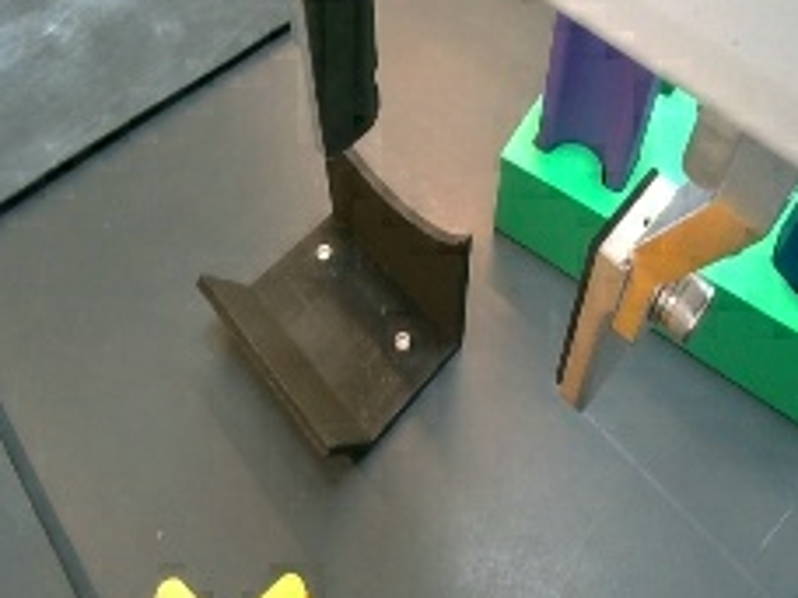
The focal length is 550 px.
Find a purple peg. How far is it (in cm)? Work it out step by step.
Location: (596, 99)
Endpoints: (547, 90), (645, 118)
Size in the image = sqrt((645 - 547)^2 + (118 - 90)^2) = 102 px
True size ≈ 5.8 cm
Distance from the camera = focal length * true size / size in the image = 550 * 5.8 / 102 = 31.3 cm
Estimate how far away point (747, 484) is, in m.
0.30
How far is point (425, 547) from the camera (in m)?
0.29
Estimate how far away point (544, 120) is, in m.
0.34
